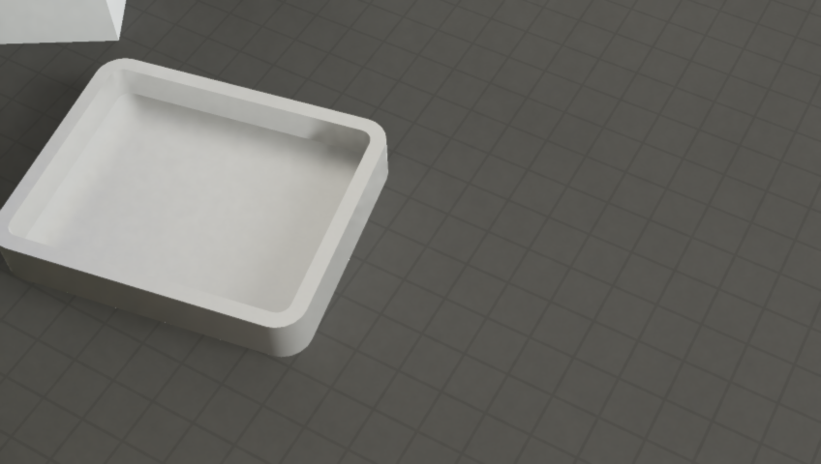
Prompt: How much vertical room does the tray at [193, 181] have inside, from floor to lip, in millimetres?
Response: 8

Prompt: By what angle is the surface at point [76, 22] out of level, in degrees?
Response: 90

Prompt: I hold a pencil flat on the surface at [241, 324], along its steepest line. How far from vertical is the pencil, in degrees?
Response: 1

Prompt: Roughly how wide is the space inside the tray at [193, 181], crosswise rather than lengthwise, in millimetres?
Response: 50

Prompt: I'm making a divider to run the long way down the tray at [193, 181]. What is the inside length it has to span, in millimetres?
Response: 64

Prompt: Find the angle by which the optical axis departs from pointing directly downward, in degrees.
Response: 36

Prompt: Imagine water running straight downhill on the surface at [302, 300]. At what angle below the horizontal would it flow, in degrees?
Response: 0

